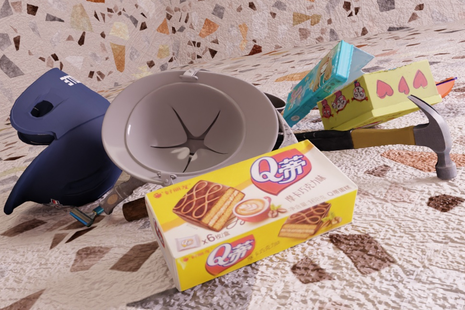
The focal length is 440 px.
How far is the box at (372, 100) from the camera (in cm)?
78.5
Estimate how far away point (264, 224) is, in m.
0.504
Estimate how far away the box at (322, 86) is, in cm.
95.1
